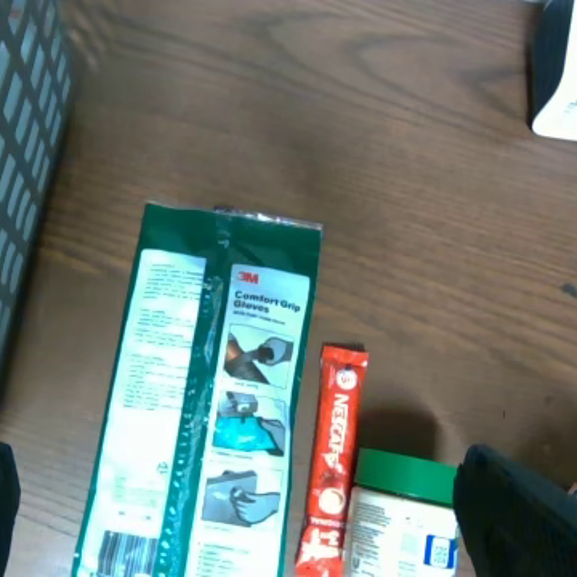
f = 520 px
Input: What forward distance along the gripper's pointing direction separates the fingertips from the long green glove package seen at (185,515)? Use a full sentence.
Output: The along-axis distance from the fingertips to the long green glove package seen at (185,515) works out to 16.9 cm.
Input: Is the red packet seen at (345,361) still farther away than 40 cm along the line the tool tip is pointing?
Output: no
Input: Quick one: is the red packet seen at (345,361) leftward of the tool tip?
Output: no
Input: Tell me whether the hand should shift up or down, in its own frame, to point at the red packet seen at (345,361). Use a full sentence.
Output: For pointing at the red packet seen at (345,361), the required vertical shift in the tool frame is down.
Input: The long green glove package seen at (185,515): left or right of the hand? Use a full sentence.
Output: The side of the gripper that the long green glove package seen at (185,515) is on is the left.
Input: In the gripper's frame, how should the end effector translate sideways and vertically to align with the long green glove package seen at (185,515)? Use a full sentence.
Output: The alignment correction needed for the long green glove package seen at (185,515) in the gripper's own frame is 3.1 cm to the left and 21.1 cm down.
